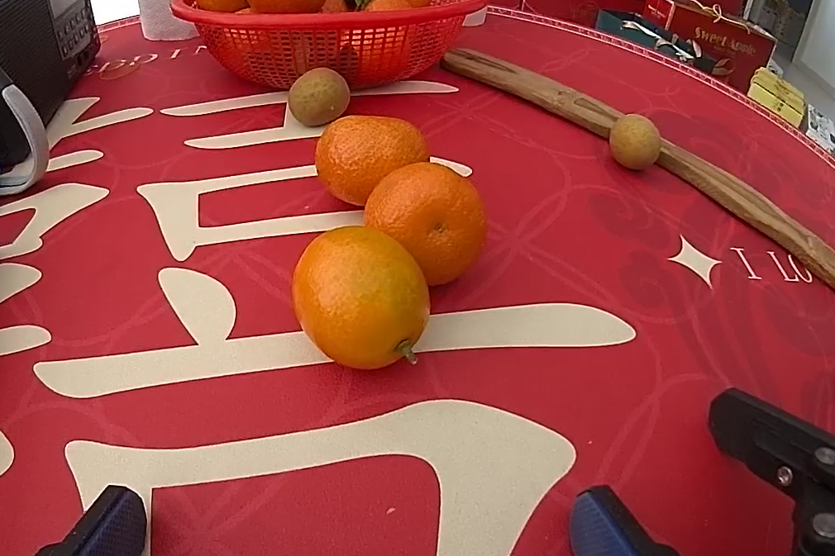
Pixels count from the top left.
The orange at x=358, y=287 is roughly 33 mm across.
